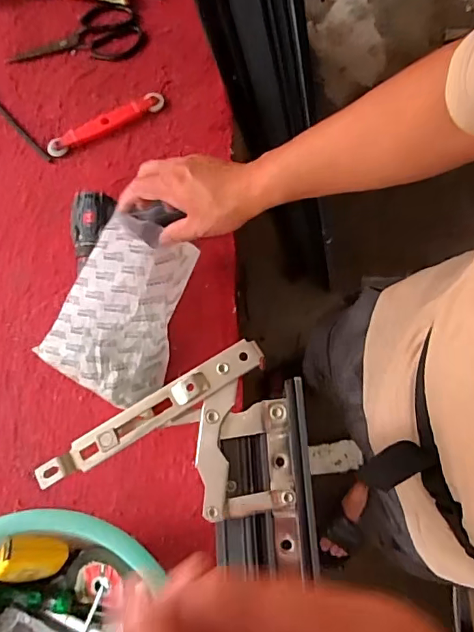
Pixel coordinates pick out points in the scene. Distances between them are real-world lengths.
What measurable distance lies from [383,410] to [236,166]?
12.04 inches

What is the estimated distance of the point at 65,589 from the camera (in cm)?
57.6

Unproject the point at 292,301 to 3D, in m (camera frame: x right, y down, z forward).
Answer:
(0.181, -0.047, 1.571)

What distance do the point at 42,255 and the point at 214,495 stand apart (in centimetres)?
53.3

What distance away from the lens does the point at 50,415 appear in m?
0.659

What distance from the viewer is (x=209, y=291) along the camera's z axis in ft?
2.232

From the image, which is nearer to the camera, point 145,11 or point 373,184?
point 373,184

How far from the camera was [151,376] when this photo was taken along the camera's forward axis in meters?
0.633

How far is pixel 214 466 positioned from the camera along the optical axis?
1.023ft

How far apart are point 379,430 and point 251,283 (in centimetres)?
110.1

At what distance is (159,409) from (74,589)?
1.256 feet

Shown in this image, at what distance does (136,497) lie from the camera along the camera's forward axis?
2.063 feet

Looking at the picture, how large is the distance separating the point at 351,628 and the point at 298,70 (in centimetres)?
74.1

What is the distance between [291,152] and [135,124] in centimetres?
38.8

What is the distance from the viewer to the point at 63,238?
729 millimetres

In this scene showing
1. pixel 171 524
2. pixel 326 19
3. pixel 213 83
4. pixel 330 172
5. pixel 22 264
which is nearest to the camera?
pixel 330 172

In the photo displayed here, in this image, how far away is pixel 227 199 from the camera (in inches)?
21.04

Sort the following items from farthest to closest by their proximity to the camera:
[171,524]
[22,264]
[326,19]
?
1. [326,19]
2. [22,264]
3. [171,524]

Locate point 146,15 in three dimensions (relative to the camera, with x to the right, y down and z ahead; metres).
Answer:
(-0.157, -0.526, 0.856)

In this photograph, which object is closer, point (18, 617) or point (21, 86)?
point (18, 617)

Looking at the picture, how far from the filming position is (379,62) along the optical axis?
1968mm

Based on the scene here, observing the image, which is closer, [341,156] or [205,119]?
[341,156]

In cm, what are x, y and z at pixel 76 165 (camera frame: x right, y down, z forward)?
(-24.8, -23.4, 76.4)
